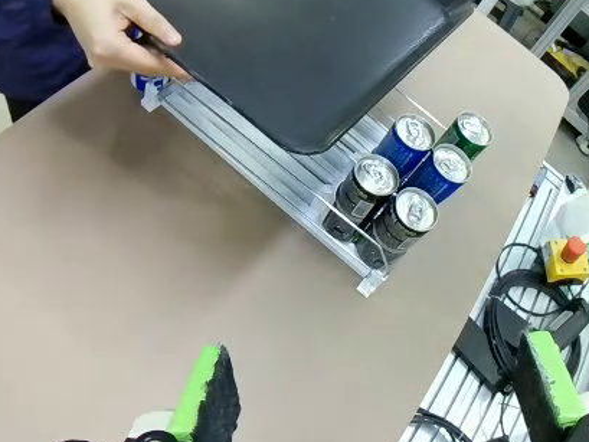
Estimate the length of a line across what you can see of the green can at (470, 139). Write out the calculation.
Actual size ≈ 4.5 cm
Opposite edges: (452, 125), (481, 148)
Size in the image = sqrt((481 - 452)^2 + (148 - 125)^2) = 37 px
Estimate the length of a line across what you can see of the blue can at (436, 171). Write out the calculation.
Actual size ≈ 5.0 cm
Opposite edges: (424, 160), (457, 189)
Size in the image = sqrt((457 - 424)^2 + (189 - 160)^2) = 44 px
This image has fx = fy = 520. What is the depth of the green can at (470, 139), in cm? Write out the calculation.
Distance = focal length * actual size / size in the image = 520 * 4.5 / 37 = 63.2 cm
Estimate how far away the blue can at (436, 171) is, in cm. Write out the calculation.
Distance = focal length * actual size / size in the image = 520 * 5.0 / 44 = 59.1 cm
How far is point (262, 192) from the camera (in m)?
0.639
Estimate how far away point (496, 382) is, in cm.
78.1
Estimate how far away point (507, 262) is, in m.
0.924
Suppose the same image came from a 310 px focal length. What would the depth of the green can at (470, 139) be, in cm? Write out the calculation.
Distance = focal length * actual size / size in the image = 310 * 4.5 / 37 = 37.7 cm
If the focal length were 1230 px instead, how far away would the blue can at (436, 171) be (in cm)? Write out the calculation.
Distance = focal length * actual size / size in the image = 1230 * 5.0 / 44 = 139.8 cm
